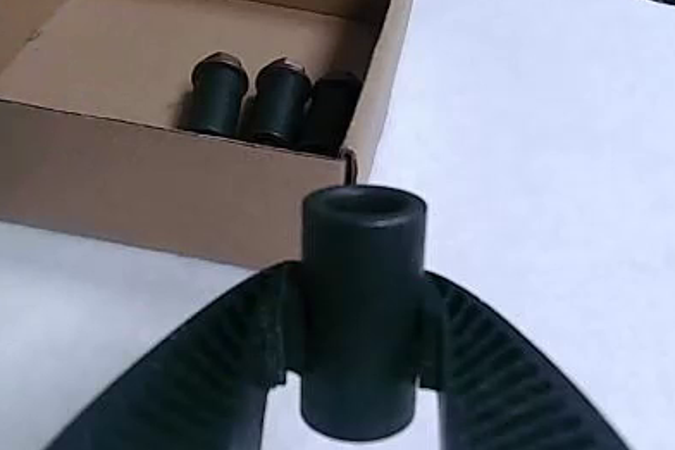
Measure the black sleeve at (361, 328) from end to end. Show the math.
Physical size ≈ 4.3 cm
Edge pixels: (353, 441), (372, 186)
Size in pixels = √((372 − 353)² + (441 − 186)²) = 256 px
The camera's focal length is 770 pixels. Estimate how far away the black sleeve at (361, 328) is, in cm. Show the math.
Depth = focal length × physical size / size in pixels = 770 × 4.3 / 256 = 12.9 cm
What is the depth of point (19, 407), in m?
0.207
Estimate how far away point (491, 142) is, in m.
0.313
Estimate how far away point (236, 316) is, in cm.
11.9
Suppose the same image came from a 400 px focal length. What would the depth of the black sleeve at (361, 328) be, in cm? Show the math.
Depth = focal length × physical size / size in pixels = 400 × 4.3 / 256 = 6.7 cm
